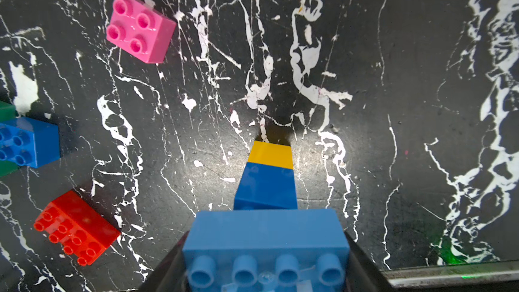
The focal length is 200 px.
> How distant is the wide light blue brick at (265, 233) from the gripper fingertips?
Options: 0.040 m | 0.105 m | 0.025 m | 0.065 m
0.025 m
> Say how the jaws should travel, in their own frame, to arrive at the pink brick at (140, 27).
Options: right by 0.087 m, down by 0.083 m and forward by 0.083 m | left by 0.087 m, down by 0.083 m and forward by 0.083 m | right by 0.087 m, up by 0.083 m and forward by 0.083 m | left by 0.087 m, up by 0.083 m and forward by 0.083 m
left by 0.087 m, up by 0.083 m and forward by 0.083 m
